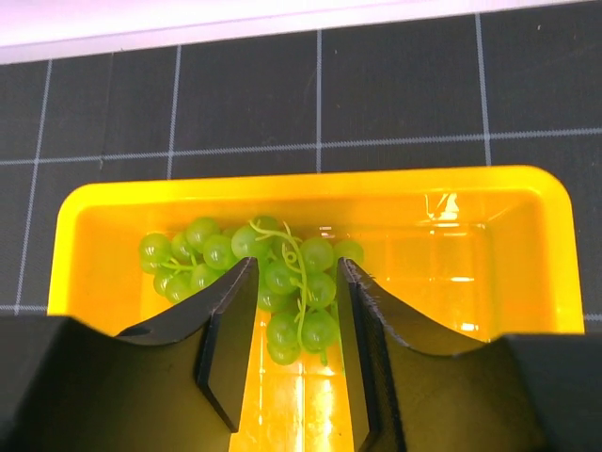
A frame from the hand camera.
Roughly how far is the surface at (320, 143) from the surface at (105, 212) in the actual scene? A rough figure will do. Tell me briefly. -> The surface at (320, 143) and the surface at (105, 212) sit about 13 cm from each other.
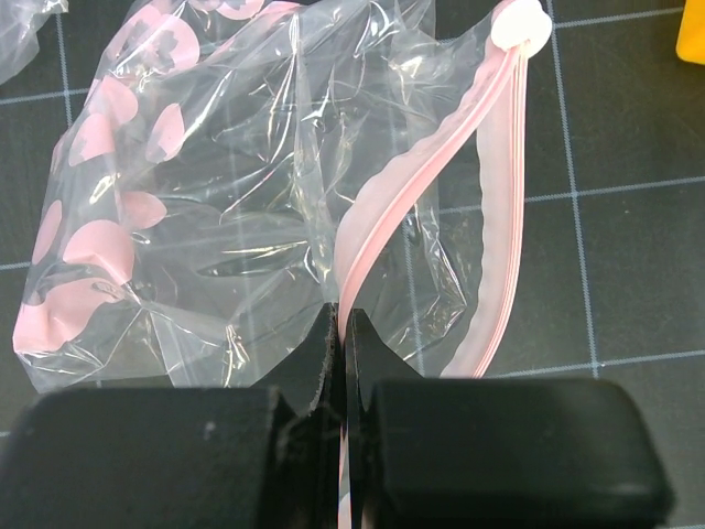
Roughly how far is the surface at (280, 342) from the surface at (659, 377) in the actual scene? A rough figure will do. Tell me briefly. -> The surface at (280, 342) and the surface at (659, 377) sit about 24 cm from each other.
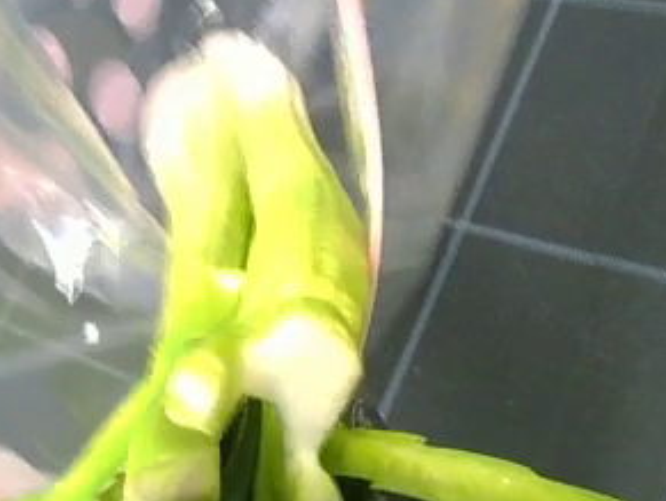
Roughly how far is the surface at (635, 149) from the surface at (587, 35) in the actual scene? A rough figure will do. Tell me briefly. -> The surface at (635, 149) and the surface at (587, 35) sit about 6 cm from each other.
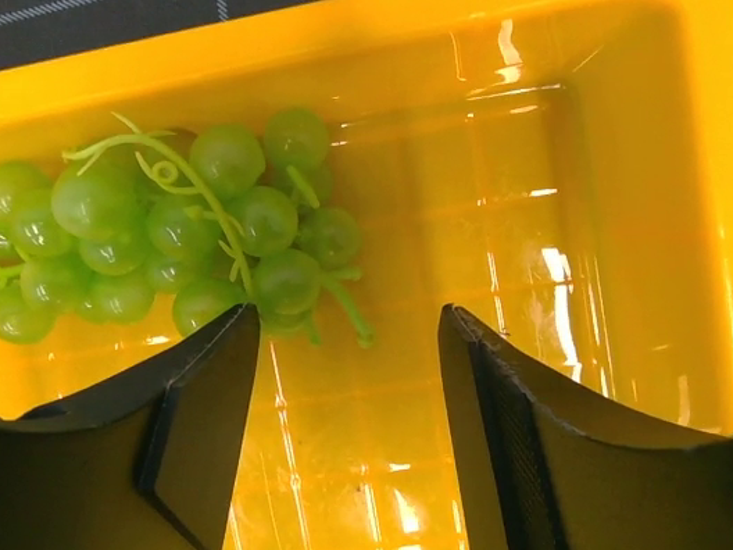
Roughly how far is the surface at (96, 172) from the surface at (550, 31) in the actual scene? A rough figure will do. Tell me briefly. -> The surface at (96, 172) and the surface at (550, 31) sit about 12 cm from each other.
